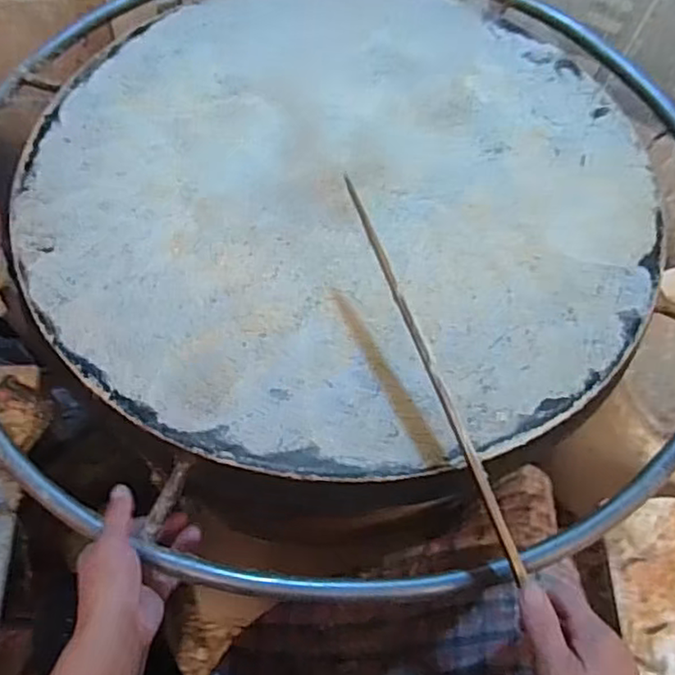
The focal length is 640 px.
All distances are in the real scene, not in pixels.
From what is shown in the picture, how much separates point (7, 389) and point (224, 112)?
413 millimetres

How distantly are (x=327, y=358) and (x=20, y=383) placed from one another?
42.6 cm

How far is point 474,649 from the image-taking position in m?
0.58

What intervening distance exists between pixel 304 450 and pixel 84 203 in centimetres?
33.9

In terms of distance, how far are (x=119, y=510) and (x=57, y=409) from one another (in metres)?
0.82

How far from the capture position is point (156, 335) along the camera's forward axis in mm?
564

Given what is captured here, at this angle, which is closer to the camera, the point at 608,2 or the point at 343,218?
the point at 343,218

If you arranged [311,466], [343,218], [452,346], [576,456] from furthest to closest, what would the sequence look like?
1. [576,456]
2. [343,218]
3. [452,346]
4. [311,466]

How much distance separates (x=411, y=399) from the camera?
0.55m

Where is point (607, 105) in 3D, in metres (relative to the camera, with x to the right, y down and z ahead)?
(0.283, -0.246, 0.762)

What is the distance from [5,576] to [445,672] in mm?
468

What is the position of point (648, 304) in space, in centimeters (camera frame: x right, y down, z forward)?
(27.5, -2.5, 62.8)

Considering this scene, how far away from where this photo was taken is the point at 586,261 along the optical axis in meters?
0.65

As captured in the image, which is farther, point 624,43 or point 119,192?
point 624,43

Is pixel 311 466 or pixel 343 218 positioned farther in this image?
pixel 343 218

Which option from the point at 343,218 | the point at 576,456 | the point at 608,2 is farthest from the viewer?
the point at 608,2

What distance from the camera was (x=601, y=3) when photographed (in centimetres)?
98.5

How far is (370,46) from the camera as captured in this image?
0.76 meters

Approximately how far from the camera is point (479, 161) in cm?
69.8

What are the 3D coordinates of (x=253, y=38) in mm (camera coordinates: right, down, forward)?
(-104, -339, 761)

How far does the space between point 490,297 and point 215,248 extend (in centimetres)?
25.8

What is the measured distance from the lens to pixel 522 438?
21.55 inches

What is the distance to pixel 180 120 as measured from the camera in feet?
2.30
